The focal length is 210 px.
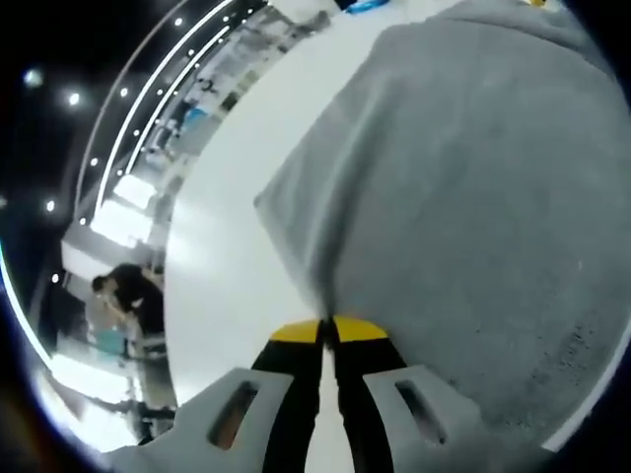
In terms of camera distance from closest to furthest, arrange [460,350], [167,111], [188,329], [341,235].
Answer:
1. [460,350]
2. [341,235]
3. [188,329]
4. [167,111]

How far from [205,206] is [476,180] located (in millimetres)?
471

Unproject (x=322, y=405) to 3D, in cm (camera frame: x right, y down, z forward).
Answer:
(0.0, 11.8, 10.6)

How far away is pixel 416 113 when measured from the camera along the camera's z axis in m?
0.157

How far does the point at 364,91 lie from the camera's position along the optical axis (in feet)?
0.690

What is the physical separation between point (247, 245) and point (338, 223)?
12.4 cm

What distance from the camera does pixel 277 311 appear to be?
6.46 inches

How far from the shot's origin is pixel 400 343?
9.8cm

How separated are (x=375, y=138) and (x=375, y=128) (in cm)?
1.3

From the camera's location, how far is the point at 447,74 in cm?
14.9

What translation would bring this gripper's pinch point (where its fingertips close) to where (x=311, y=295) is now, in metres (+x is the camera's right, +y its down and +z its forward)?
(-0.006, -0.006, 0.019)

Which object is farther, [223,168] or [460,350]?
[223,168]

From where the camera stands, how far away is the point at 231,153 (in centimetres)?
43.5

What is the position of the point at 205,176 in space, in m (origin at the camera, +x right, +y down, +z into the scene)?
(-0.341, -0.160, 0.528)

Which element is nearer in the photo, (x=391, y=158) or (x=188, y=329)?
(x=391, y=158)

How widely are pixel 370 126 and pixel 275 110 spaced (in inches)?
10.57

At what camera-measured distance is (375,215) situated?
0.144m

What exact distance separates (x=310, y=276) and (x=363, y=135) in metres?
0.134

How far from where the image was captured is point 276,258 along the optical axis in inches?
7.40

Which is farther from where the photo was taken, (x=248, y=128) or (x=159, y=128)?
(x=159, y=128)

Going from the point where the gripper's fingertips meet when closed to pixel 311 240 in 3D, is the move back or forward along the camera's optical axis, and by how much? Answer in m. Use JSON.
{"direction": "forward", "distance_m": 0.040}

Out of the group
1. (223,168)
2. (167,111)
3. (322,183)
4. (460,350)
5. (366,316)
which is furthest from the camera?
(167,111)

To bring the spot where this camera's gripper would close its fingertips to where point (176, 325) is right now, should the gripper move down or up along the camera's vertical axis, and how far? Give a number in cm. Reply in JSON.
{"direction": "down", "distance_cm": 14.4}

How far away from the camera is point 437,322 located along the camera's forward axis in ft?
0.300

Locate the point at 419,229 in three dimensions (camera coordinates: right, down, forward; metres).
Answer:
(0.060, -0.002, 0.120)

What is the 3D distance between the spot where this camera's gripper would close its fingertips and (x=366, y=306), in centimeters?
3.0

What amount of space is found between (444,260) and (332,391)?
0.108 meters
